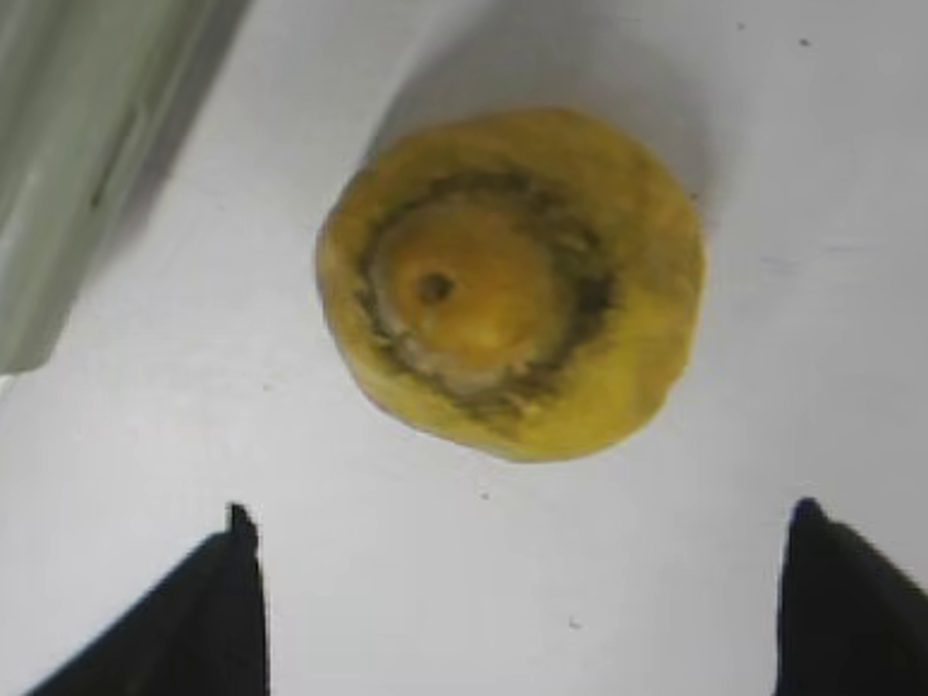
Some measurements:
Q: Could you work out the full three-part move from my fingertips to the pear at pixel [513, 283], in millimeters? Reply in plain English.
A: In the tool frame, the pear at pixel [513, 283] is offset from the fingertips by 0mm left, 7mm up and 76mm forward.
